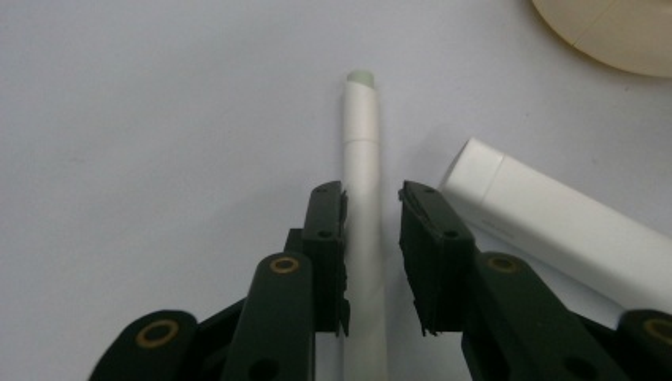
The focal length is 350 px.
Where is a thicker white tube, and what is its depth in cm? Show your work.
Pixel: (549, 219)
Opposite edges: (549, 263), (583, 195)
Size in the image = √((583 − 549)² + (263 − 195)²) = 76 px
Real size ≈ 2.3 cm
Depth = focal length × real size ÷ size in the image = 350 × 2.3 ÷ 76 = 10.6 cm
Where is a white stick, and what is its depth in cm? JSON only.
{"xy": [365, 353], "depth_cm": 8.3}
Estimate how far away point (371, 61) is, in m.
0.137
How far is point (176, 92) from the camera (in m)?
0.134
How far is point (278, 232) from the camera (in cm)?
11.9
